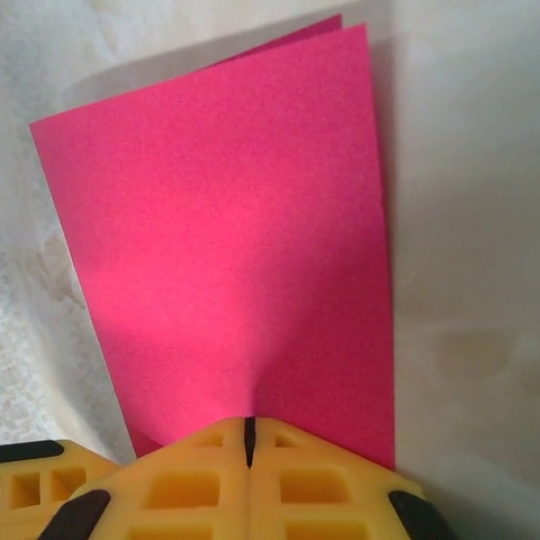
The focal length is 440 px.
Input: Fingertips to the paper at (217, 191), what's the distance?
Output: 5.2cm
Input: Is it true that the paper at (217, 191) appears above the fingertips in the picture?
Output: yes
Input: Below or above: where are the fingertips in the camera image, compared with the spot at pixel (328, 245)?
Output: below
